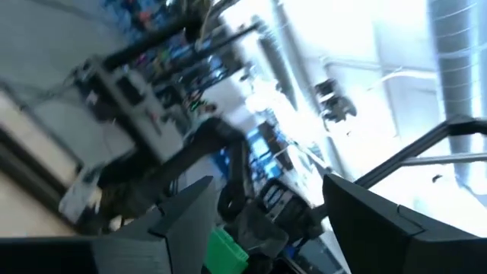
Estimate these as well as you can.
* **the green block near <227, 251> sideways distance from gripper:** Left 27 millimetres.
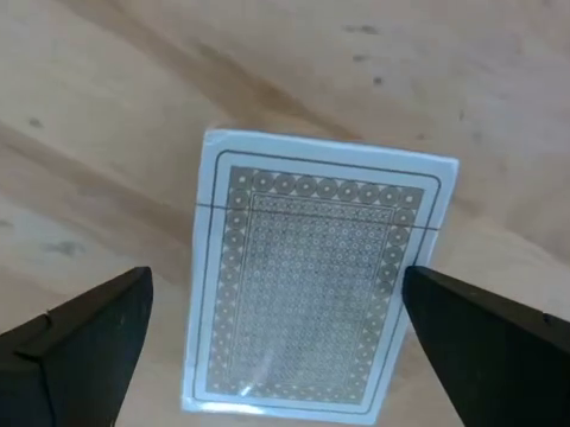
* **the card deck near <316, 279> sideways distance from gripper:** Right 11 millimetres.
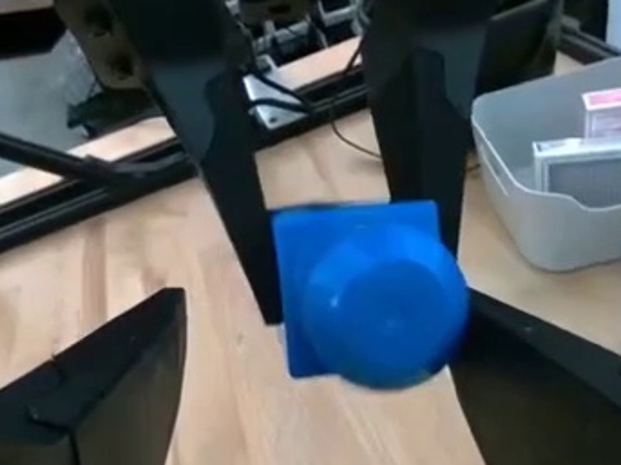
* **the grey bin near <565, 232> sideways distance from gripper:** Right 194 millimetres.
